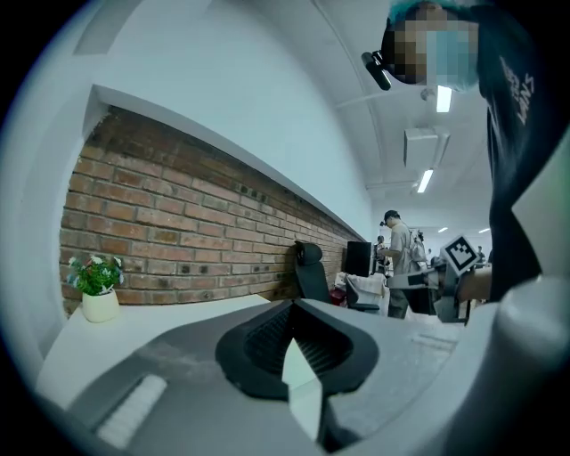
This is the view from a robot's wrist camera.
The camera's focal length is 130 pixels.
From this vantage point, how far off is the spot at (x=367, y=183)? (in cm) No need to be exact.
About 321 cm.
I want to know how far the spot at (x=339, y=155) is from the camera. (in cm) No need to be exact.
About 145 cm.
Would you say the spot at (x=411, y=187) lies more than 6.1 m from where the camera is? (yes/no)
No.
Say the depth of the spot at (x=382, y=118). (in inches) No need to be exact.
About 62 in.
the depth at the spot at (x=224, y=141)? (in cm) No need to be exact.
About 44 cm.
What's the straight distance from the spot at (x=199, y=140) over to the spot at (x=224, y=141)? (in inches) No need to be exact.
About 6 in.
